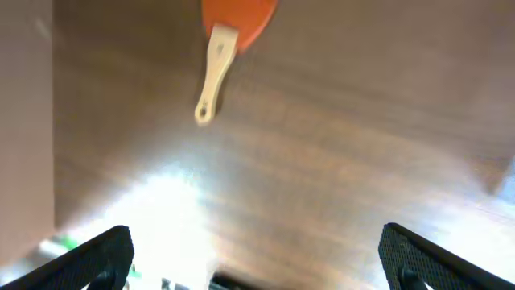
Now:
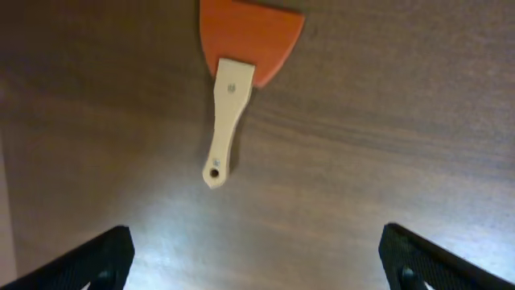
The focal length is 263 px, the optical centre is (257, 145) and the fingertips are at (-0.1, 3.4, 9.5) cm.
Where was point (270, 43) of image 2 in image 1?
[251, 14]
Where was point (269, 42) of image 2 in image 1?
[251, 13]
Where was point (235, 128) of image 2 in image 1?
[221, 79]
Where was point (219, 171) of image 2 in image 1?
[206, 111]
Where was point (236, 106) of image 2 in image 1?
[223, 62]
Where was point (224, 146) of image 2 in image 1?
[212, 92]
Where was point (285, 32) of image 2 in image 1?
[263, 6]
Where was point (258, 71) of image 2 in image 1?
[241, 35]
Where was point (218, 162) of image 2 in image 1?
[206, 103]
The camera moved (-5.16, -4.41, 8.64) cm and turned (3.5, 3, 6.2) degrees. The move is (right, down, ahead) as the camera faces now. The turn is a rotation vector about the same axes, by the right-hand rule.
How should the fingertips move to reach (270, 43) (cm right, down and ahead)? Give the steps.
Match in image 1: (251, 14)
Lens distortion: small
Corrected for the turn = (251, 14) rotated by (-3.5, -3, -6.2) degrees = (225, 35)
Shift in x = 225 - 270 = -45 px
Pixels from centre = 225 - 257 = -32 px
Depth = (focal length * move right - pixels from centre * move ahead) / shift = (263 * (-5.16) - (-32) * 8.64) / (-45) = (-1357.08 - (-276.48)) / (-45) = -1080.6 / (-45) = 24.0 cm
Right of the camera = (x - centre x) * depth / focal length = (270 - 257) * 24.0 / 263 = 1.2 cm
Down from the camera = (y - centre y) * depth / focal length = (43 - 145) * 24.0 / 263 = -9.3 cm
Offset = (right, down, depth) - fingertips = (1.2, -9.3, 24.0) - (-0.1, 3.4, 9.5) = (1.3, -12.7, 14.5) cm
Between the fingers? no
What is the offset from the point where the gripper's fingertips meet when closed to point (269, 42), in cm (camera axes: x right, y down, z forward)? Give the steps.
Match in image 1: (251, 13)
Lens distortion: small
Corrected for the turn = (251, 13) rotated by (-3.5, -3, -6.2) degrees = (225, 34)
Shift in x = 225 - 269 = -44 px
Pixels from centre = 225 - 257 = -32 px
Depth = (focal length * move right - pixels from centre * move ahead) / shift = (263 * (-5.16) - (-32) * 8.64) / (-44) = (-1357.08 - (-276.48)) / (-44) = -1080.6 / (-44) = 24.6 cm
Right of the camera = (x - centre x) * depth / focal length = (269 - 257) * 24.6 / 263 = 1.1 cm
Down from the camera = (y - centre y) * depth / focal length = (42 - 145) * 24.6 / 263 = -9.6 cm
Offset = (right, down, depth) - fingertips = (1.1, -9.6, 24.6) - (-0.1, 3.4, 9.5) = (1.2, -13.0, 15.1) cm
Between the fingers? no
